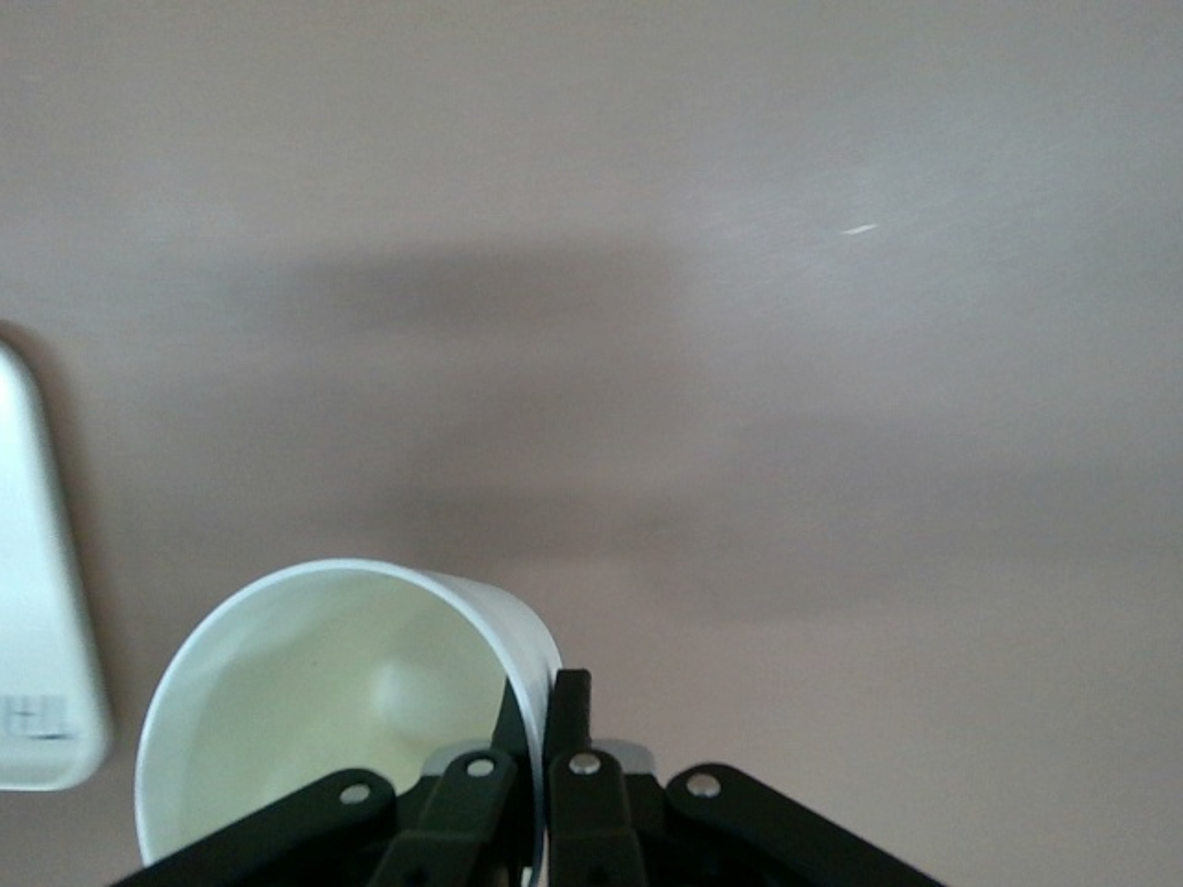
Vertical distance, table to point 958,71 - 0 centimetres
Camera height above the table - 28 centimetres
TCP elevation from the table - 13 centimetres
